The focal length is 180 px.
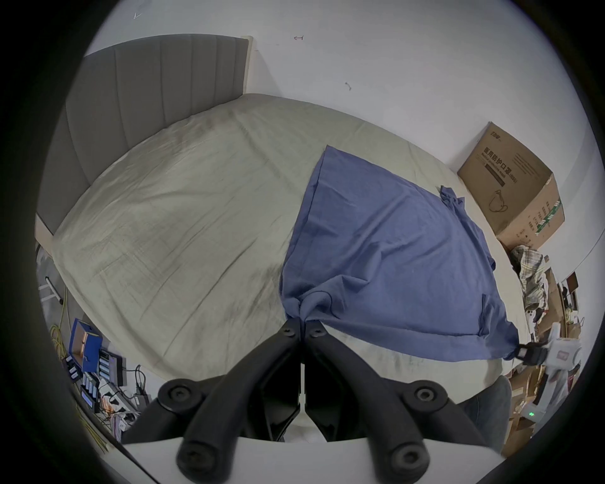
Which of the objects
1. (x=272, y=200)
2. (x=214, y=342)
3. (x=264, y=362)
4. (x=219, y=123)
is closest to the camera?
(x=264, y=362)

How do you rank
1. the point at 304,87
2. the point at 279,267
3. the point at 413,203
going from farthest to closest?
the point at 304,87 > the point at 413,203 > the point at 279,267

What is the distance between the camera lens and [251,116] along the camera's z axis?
0.513m

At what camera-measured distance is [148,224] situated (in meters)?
0.207

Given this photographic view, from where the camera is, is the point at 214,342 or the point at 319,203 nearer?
the point at 214,342

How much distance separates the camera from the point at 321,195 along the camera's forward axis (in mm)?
319

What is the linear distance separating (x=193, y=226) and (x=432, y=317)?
0.374m

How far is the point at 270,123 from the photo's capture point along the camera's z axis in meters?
0.497

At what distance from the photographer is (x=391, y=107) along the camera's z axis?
74.2 cm

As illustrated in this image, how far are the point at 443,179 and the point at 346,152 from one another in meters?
0.553

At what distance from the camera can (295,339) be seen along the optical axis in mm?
81

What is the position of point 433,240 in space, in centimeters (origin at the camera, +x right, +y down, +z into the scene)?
(28.2, -0.5, 32.1)

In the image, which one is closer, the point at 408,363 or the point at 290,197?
the point at 408,363

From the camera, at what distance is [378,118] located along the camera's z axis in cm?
82.1

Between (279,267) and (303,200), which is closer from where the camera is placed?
(279,267)

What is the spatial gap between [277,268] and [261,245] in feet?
0.127

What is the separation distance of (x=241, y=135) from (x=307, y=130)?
216 mm

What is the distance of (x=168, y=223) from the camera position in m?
0.218

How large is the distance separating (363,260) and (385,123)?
3.346 feet

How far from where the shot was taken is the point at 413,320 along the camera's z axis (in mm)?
194

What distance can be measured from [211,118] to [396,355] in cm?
76.5

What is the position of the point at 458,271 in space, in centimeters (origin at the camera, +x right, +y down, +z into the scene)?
(32.5, 6.1, 27.9)

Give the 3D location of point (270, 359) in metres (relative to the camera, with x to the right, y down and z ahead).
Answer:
(-0.014, 0.050, 0.066)
